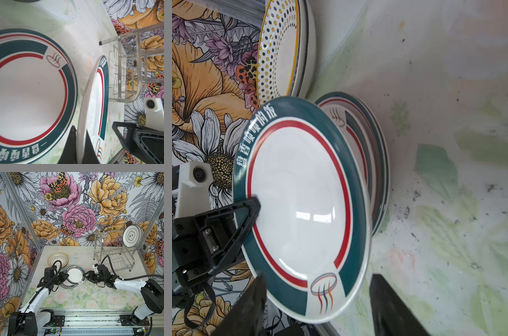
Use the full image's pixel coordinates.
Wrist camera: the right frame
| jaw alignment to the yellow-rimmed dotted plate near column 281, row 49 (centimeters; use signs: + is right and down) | (-6.7, -13.3) |
